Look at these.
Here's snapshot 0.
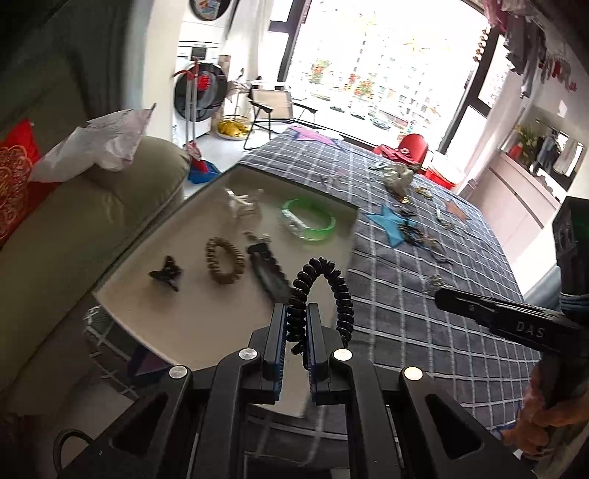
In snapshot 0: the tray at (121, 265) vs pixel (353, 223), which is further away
pixel (353, 223)
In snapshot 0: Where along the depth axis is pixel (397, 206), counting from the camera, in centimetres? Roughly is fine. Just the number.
45
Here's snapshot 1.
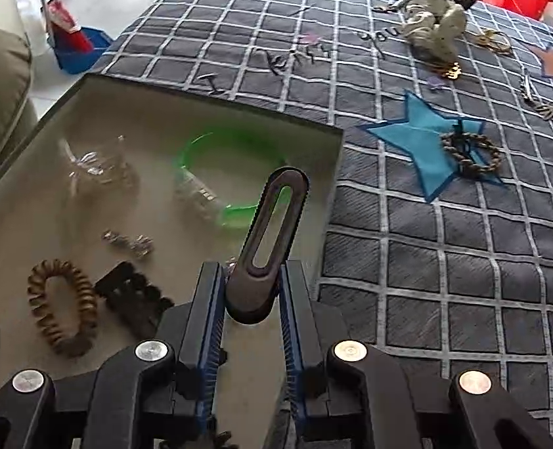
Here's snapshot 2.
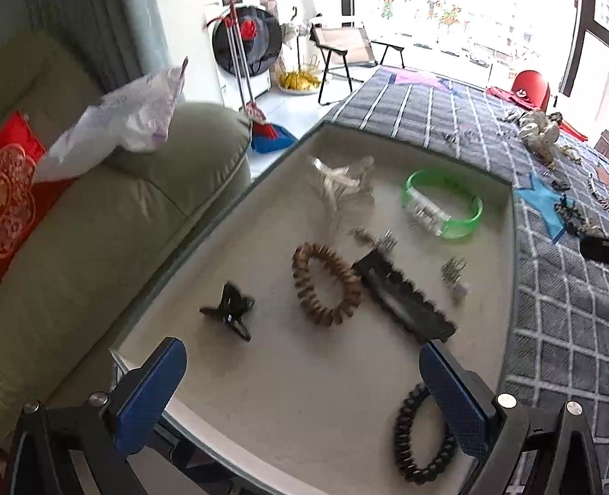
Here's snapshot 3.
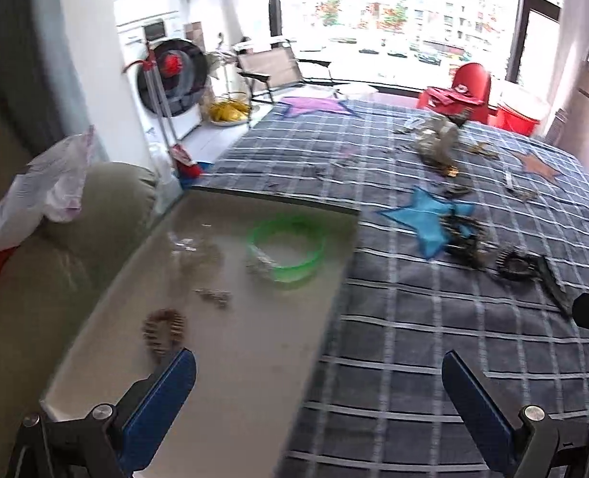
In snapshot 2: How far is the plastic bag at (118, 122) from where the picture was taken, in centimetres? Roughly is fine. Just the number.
39
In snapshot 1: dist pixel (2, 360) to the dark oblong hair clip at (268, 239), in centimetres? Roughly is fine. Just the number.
18
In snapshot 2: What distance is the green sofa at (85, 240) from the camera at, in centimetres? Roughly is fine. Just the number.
37
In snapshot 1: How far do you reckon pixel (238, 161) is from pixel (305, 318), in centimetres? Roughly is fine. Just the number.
20
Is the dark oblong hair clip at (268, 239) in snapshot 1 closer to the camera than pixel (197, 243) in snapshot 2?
Yes.
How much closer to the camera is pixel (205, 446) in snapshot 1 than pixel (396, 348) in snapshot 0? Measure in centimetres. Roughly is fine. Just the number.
4
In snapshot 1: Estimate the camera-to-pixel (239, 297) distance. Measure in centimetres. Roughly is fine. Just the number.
12
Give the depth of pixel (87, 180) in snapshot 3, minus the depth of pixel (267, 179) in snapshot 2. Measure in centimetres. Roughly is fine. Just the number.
29
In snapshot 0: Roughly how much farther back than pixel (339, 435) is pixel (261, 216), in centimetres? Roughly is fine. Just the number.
16
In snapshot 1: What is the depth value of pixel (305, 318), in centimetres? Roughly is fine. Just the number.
10
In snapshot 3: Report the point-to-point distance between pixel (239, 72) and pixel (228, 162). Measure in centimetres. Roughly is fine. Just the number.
131
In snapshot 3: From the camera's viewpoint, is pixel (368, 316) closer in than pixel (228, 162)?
Yes.
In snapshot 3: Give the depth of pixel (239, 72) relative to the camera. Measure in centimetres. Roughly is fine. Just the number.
145
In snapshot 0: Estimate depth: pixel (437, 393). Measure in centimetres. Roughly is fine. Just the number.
5
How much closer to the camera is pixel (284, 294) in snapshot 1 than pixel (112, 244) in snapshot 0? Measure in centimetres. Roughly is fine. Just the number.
27
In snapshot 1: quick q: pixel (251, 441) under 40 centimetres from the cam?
Yes.
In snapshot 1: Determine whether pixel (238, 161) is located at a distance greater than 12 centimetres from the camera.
Yes.
